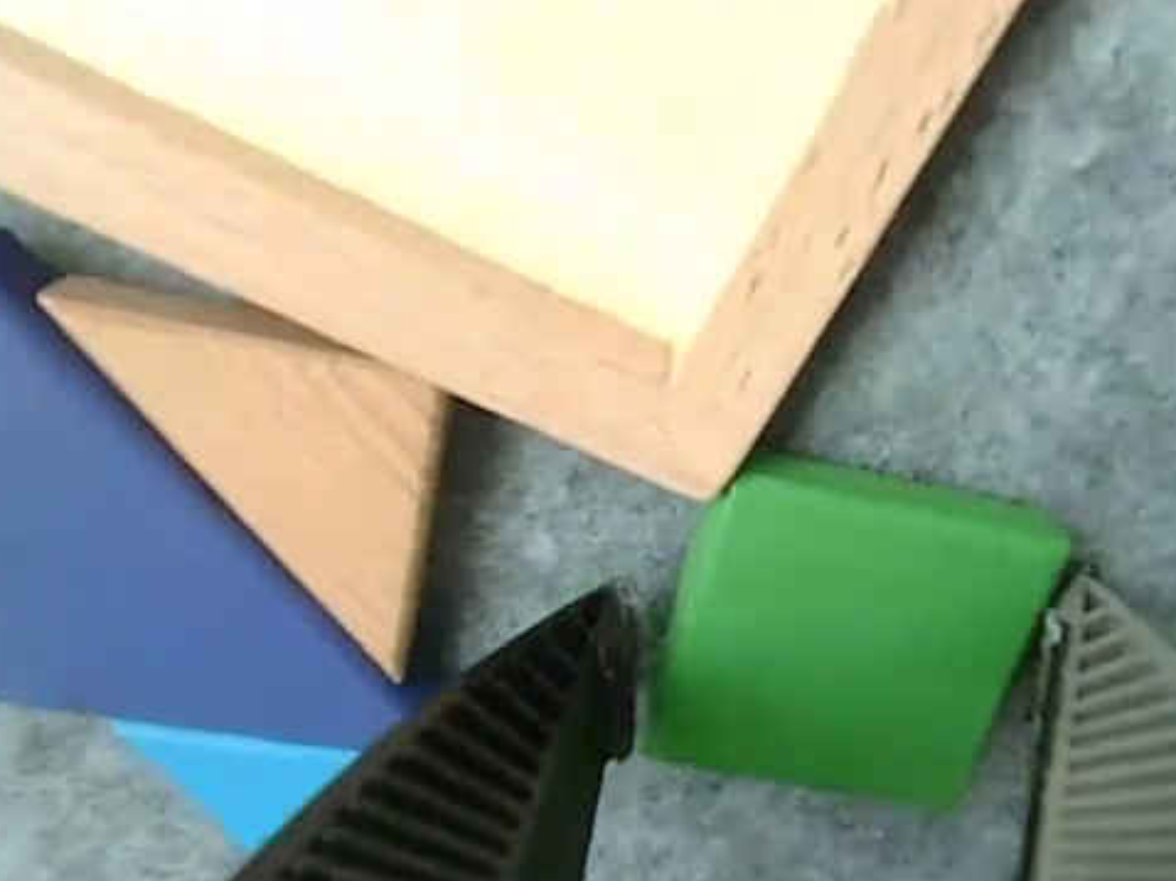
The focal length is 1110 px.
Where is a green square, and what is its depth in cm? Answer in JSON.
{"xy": [857, 631], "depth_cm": 11.1}
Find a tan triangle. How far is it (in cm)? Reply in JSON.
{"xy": [281, 436], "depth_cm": 10.2}
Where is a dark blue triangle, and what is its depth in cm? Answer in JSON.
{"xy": [47, 525], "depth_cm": 10.5}
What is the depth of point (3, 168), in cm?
9.1
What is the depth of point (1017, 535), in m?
0.108
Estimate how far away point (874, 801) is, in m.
0.133
